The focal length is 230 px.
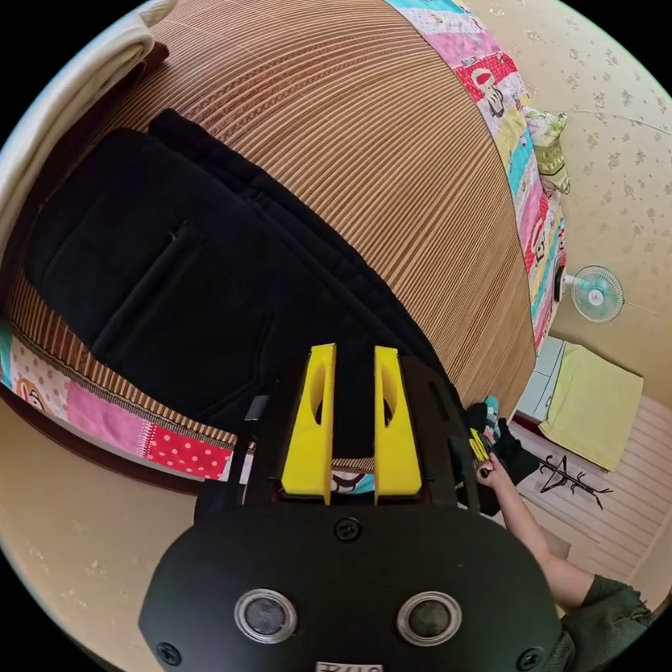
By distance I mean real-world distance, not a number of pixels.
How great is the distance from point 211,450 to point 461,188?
0.57 metres

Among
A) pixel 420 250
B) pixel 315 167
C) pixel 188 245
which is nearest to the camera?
pixel 188 245

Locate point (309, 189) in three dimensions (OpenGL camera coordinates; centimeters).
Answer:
(-3.1, 15.8, -21.9)

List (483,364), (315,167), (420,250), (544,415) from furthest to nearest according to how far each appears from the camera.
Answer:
(544,415)
(483,364)
(420,250)
(315,167)

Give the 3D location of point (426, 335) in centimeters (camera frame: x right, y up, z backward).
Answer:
(15.6, 0.2, -37.3)

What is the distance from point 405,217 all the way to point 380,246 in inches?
2.57

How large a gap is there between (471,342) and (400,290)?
0.30 metres

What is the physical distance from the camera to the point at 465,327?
0.45m

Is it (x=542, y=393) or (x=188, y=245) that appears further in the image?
(x=542, y=393)

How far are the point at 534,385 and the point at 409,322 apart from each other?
219.2 centimetres

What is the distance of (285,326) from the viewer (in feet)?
0.69

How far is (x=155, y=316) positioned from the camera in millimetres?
148

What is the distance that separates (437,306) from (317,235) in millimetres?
256

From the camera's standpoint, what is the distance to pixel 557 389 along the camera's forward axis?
1401 mm

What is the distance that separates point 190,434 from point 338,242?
268 millimetres

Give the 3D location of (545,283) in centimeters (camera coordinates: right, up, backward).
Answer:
(99.7, 28.0, -79.3)

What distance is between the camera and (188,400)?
7.64 inches

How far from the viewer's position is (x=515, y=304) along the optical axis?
60.7cm

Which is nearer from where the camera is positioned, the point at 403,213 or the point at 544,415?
the point at 403,213

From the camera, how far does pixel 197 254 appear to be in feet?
0.51

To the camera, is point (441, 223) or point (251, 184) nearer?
point (251, 184)

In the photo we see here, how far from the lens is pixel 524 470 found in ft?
1.98

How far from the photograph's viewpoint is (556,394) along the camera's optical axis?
1.39m
